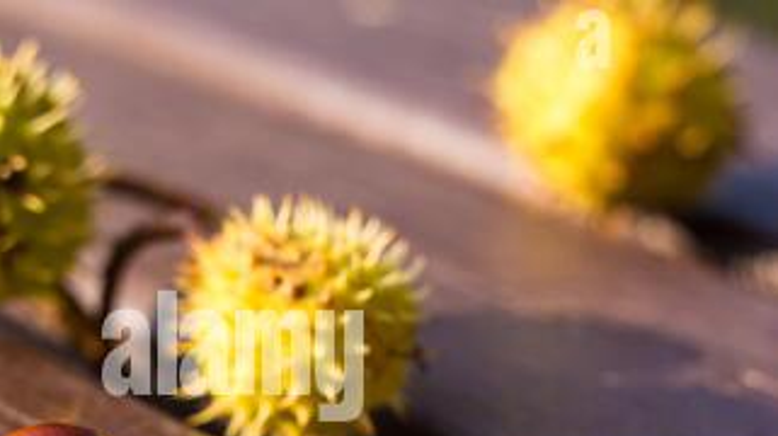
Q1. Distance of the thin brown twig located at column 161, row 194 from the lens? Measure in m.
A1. 0.461 m

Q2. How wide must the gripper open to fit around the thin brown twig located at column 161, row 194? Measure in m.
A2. 0.004 m

